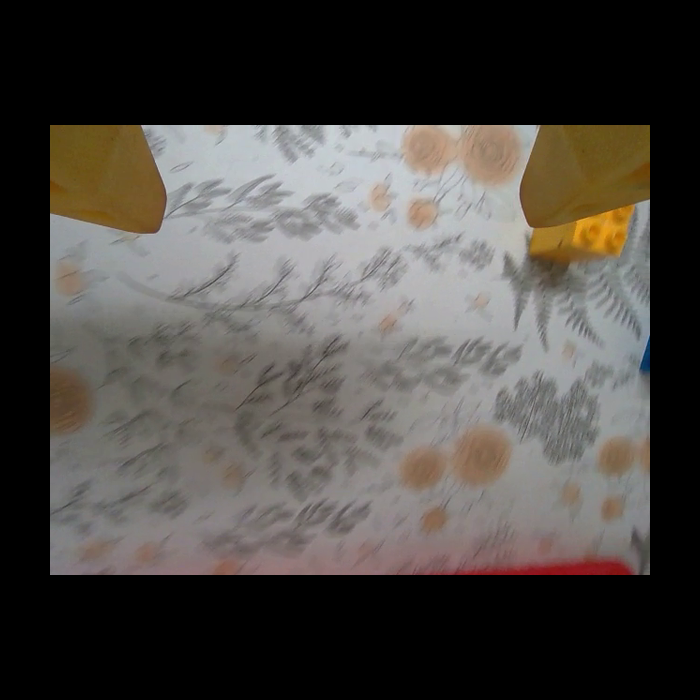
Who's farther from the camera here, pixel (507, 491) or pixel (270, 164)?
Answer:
It's pixel (507, 491).
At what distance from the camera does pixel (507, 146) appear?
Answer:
Estimated at 22.4 centimetres.
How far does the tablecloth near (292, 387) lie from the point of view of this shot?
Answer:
Estimated at 22.0 centimetres.
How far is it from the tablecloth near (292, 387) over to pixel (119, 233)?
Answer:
It's about 12.6 centimetres.
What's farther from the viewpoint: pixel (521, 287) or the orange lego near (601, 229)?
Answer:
Pixel (521, 287) is more distant.
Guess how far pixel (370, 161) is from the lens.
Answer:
That's 21.2 centimetres.
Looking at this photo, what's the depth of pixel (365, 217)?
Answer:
Close to 21.5 centimetres.
